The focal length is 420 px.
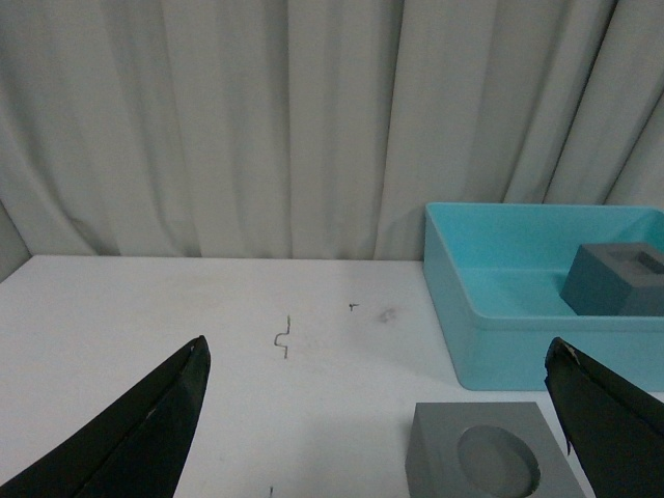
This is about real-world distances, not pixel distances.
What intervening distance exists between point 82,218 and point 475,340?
0.545 m

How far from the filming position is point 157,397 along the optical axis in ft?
0.252

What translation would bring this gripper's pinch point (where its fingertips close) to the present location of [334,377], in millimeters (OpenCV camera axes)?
(-6, 104, 325)

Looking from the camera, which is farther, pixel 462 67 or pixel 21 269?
pixel 21 269

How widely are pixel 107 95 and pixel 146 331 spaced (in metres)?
0.273

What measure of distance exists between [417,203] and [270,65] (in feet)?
0.815

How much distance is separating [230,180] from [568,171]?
431 millimetres

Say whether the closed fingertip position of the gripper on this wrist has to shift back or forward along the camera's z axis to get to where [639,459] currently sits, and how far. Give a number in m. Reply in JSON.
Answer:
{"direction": "back", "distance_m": 0.028}

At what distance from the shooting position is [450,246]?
0.573 metres

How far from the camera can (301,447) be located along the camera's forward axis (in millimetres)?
357

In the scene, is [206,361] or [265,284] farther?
[265,284]

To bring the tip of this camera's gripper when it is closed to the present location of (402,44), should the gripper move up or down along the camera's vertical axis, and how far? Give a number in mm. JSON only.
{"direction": "up", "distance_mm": 244}

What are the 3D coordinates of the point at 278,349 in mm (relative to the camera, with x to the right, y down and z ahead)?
(-59, 104, 460)

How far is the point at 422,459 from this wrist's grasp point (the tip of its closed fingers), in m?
0.220

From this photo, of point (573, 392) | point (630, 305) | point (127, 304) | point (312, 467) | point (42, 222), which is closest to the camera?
point (573, 392)

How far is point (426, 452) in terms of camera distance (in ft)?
0.880

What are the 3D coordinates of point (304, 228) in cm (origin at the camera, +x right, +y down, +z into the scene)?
(-3.8, -3.7, 57.8)

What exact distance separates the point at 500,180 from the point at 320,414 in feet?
1.228

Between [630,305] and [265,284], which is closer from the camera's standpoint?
[630,305]

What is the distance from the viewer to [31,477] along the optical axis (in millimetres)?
60

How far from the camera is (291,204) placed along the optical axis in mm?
554

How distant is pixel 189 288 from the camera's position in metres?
0.551

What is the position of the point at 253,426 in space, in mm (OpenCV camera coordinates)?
(-71, 156, 374)

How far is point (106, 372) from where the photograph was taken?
16.87 inches

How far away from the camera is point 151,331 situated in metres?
0.482

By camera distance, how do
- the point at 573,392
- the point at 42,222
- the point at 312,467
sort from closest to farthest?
the point at 573,392
the point at 312,467
the point at 42,222

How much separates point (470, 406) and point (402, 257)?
327 mm
